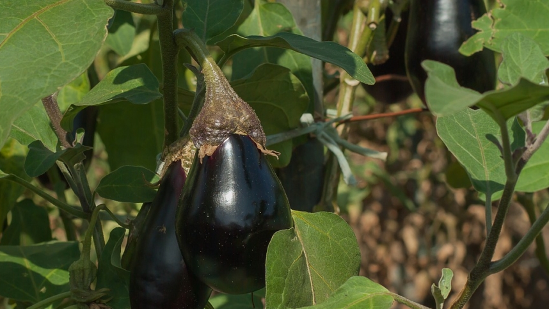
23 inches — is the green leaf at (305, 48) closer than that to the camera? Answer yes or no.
No.

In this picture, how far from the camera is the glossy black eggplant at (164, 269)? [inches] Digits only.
33.4

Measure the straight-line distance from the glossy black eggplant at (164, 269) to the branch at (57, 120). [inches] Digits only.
8.1

